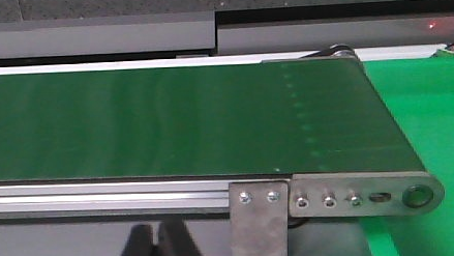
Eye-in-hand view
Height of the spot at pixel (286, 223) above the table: 1.6 in
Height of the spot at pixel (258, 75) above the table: 2.7 in
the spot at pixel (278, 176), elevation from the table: 2.7 in
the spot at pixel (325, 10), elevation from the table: 1.6 in
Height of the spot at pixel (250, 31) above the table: 0.9 in
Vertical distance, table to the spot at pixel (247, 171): 2.8 in
